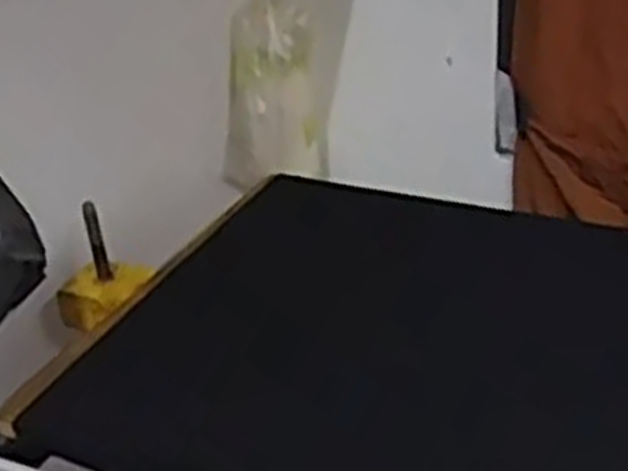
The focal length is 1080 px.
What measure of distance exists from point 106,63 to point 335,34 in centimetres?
25.8

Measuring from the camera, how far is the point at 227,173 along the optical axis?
128.6cm

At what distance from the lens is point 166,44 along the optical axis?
122.8 cm

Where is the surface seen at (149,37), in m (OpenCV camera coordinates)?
(-0.183, -0.222, 1.220)

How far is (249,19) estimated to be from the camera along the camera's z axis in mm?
1233

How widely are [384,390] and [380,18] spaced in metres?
0.456

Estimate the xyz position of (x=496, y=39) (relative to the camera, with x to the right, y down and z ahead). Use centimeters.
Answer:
(20.0, -21.5, 116.5)

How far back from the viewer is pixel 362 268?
38.66 inches

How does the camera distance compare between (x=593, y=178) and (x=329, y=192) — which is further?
(x=593, y=178)

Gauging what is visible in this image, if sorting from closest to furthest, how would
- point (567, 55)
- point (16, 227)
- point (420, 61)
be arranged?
1. point (16, 227)
2. point (567, 55)
3. point (420, 61)

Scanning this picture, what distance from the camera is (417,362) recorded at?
960 millimetres

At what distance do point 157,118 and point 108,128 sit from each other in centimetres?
5.7

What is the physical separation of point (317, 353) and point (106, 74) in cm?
43.0

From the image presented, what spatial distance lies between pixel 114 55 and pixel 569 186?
1.737 ft

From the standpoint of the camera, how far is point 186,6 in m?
1.220

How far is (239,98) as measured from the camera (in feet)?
4.139

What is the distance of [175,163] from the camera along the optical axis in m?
1.251

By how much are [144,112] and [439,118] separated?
1.110 feet

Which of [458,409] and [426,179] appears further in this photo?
[426,179]

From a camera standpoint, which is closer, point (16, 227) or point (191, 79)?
point (16, 227)

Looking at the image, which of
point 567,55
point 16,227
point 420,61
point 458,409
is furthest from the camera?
point 420,61

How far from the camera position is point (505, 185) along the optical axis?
49.66 inches

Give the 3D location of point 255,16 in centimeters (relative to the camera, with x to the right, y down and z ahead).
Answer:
(-6.6, -24.9, 123.0)
